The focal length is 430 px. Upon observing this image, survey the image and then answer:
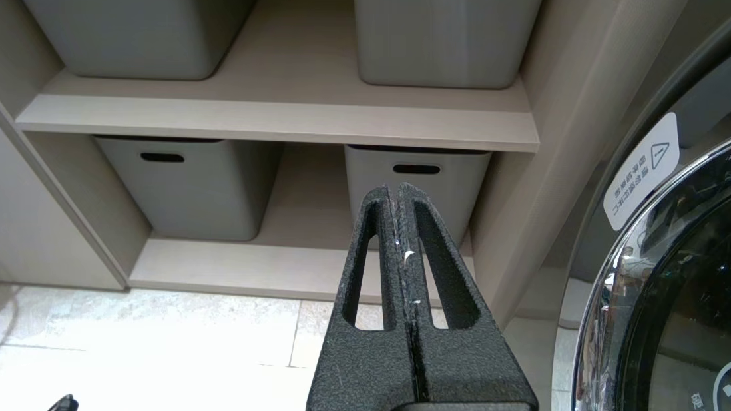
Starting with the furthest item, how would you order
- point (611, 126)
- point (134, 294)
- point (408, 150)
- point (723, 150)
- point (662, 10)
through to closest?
point (134, 294), point (408, 150), point (611, 126), point (662, 10), point (723, 150)

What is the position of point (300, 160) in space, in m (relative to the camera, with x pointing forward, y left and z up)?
(1.110, 0.168, 0.116)

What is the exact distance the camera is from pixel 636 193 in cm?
34.9

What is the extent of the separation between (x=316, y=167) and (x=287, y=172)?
7.5cm

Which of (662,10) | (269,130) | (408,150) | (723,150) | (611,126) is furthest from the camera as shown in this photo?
(408,150)

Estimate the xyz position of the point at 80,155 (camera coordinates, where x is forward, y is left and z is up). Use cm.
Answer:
(71.1, 47.6, 8.3)

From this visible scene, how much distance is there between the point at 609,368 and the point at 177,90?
0.640 m

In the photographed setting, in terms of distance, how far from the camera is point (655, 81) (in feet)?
1.360

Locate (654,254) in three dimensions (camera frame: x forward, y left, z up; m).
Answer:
(0.337, -0.225, -0.039)

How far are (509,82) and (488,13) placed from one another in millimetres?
119

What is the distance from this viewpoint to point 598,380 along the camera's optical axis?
39.4 cm

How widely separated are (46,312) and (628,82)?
3.495 feet

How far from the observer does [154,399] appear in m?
0.755

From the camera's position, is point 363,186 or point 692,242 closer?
point 692,242

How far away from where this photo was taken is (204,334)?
0.839m

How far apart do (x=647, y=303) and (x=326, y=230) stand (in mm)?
705

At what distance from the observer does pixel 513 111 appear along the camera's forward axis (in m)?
0.615

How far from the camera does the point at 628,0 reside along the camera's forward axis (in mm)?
387

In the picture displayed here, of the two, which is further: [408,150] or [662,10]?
[408,150]

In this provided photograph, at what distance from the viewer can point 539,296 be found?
2.078 ft

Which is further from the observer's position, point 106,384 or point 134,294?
point 134,294

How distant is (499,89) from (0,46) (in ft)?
2.243

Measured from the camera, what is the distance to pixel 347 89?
0.646 metres
